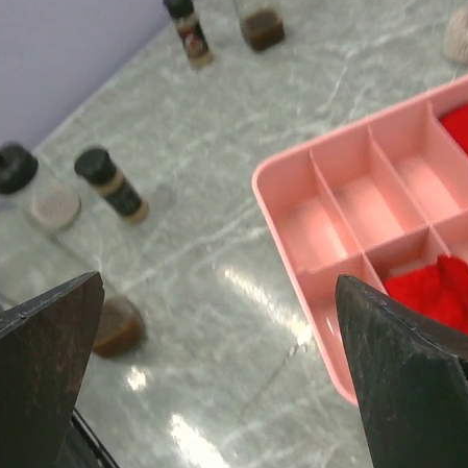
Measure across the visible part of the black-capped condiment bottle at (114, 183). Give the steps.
Actual size ≈ 3.4 cm
Edge pixels: (102, 196), (123, 175)
Size in pixels = √((123 - 102)² + (196 - 175)²) = 30 px
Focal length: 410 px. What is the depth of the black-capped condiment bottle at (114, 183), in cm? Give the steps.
Distance from the camera = focal length × actual size / size in pixels = 410 × 3.4 / 30 = 46.5 cm
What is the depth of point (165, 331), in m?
0.430
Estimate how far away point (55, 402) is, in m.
0.113
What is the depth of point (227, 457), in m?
0.356
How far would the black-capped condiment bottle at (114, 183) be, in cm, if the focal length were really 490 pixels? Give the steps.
Distance from the camera = focal length × actual size / size in pixels = 490 × 3.4 / 30 = 55.5 cm
